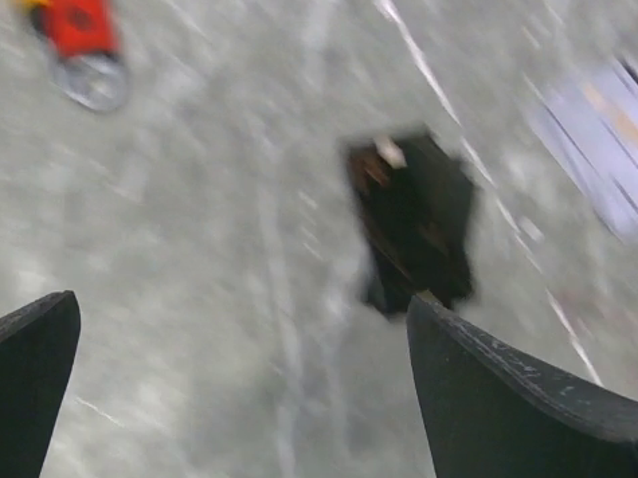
In this photo, of the spot at (545, 400) and the spot at (75, 18), the more distant one is the spot at (75, 18).
How much farther the spot at (554, 65) is than the spot at (109, 330) from the camera: 59mm.
The camera is separated from the spot at (227, 77) by 347mm.
The spot at (335, 53) sits 357mm from the camera.
